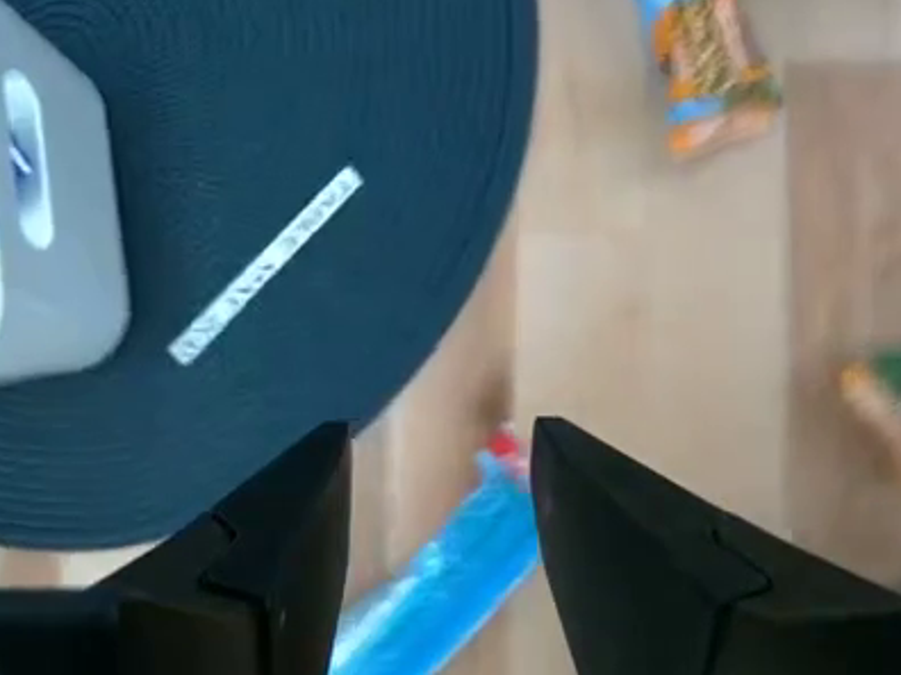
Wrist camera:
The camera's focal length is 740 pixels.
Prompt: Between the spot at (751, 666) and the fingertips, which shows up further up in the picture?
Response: the fingertips

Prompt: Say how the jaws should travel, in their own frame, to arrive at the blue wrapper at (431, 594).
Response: 0.7 centimeters to the right / 10.6 centimeters down / 9.7 centimeters forward

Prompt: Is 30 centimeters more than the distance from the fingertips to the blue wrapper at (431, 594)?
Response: yes

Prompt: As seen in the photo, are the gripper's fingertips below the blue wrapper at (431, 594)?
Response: no

